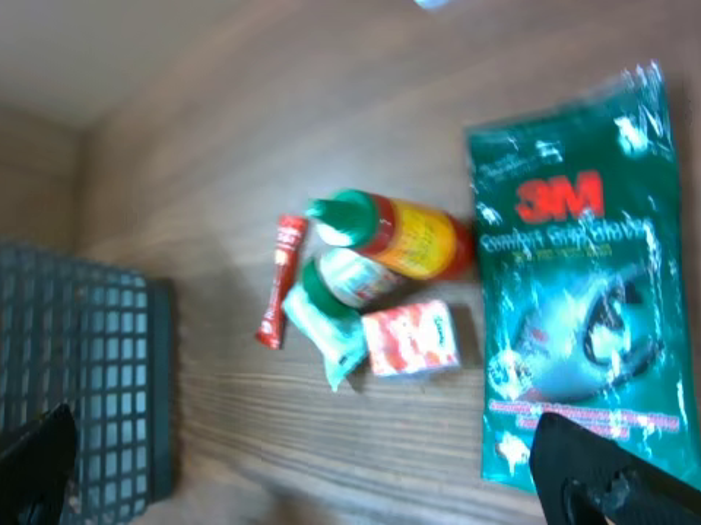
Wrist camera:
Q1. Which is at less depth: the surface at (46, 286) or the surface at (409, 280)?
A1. The surface at (409, 280).

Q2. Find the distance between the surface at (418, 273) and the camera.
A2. Roughly 37.7 cm.

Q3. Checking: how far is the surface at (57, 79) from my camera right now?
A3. Roughly 79.6 cm.

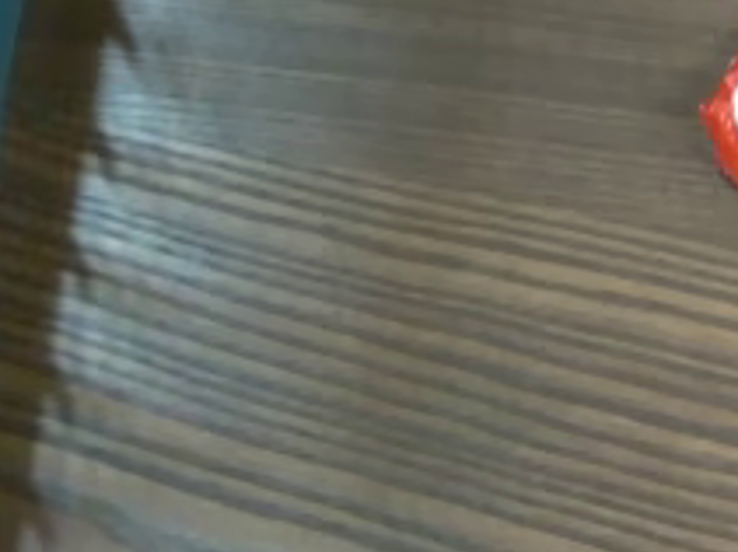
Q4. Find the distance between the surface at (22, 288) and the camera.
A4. Roughly 34.8 cm.

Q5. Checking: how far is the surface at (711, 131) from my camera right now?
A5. Roughly 33.0 cm.

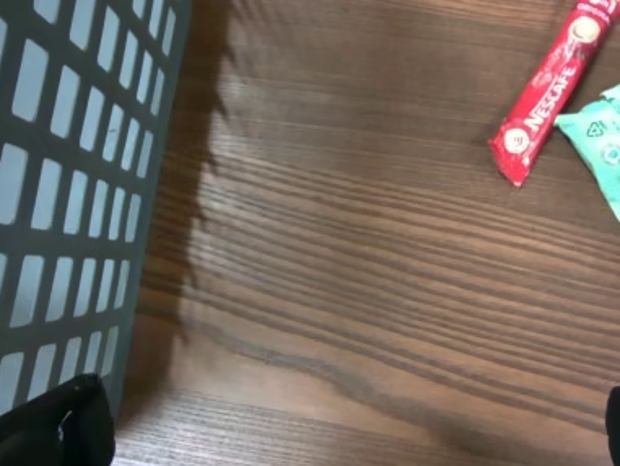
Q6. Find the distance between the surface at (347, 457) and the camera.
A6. Roughly 32.3 cm.

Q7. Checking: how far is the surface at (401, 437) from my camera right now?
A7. Roughly 31.9 cm.

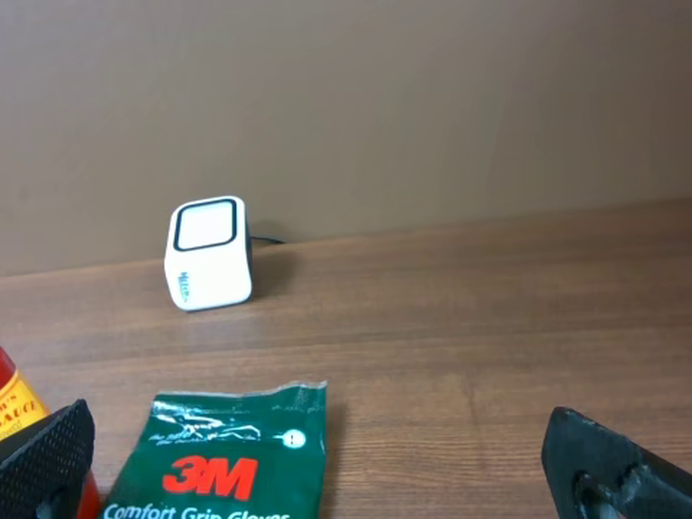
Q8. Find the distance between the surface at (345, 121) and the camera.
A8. Roughly 55.9 cm.

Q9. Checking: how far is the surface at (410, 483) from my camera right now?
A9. Roughly 28.8 cm.

